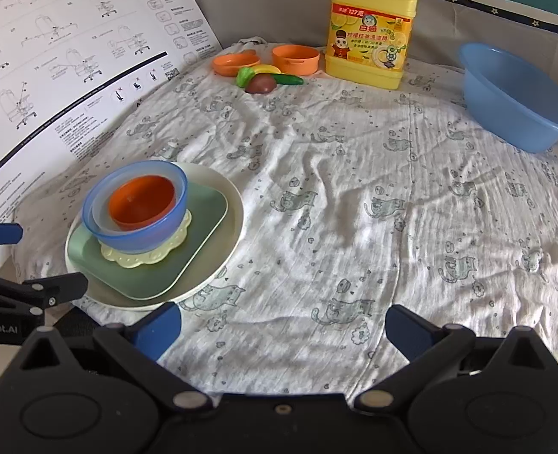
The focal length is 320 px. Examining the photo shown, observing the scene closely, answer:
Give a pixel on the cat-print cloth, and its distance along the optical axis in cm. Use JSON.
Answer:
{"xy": [355, 204], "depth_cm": 32.5}

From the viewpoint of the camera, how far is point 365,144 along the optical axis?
16.09 inches

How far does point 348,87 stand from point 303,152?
21.7 centimetres

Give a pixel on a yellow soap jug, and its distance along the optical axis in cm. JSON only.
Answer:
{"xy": [370, 29], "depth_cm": 45.3}

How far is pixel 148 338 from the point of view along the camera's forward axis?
0.319 ft

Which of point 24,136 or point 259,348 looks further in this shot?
point 24,136

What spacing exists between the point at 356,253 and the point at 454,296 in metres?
0.105

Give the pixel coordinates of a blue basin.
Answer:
(517, 97)

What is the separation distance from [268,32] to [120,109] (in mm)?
417

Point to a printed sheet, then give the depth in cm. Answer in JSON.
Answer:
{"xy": [35, 54], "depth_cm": 37.4}

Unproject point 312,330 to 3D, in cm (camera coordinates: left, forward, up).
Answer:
(-2.6, 23.9, -8.1)

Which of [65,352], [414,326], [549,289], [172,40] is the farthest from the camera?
[172,40]

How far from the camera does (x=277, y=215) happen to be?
12.63 inches

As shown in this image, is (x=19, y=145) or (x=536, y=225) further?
(x=19, y=145)

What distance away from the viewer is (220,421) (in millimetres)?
50

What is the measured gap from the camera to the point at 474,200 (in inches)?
13.56

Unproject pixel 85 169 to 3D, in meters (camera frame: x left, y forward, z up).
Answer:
(0.279, 0.391, 0.083)

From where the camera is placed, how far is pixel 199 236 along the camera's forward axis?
282 millimetres

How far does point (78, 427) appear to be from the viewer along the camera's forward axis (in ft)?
0.133

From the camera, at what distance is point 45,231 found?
1.027ft

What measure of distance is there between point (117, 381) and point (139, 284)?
0.213 m
